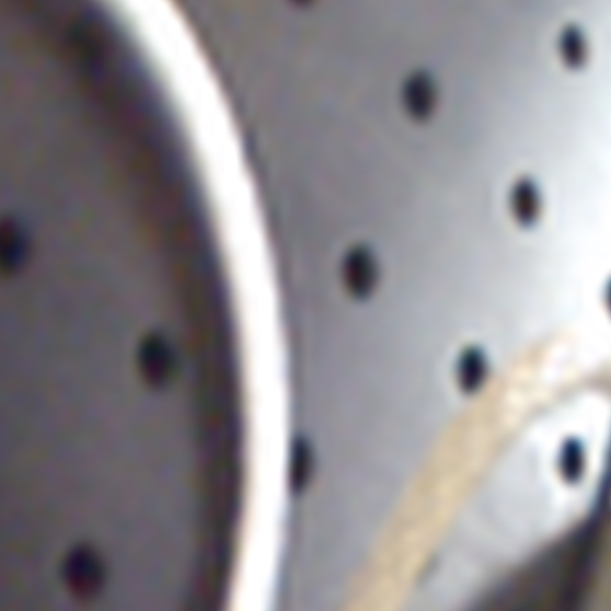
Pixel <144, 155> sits 16.8 centimeters from the camera.
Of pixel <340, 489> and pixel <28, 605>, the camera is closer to pixel <28, 605>.
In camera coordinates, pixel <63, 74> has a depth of 16.2 centimeters.
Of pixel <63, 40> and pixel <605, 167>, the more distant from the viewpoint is pixel <605, 167>.
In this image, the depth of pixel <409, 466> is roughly 18.8 centimeters.
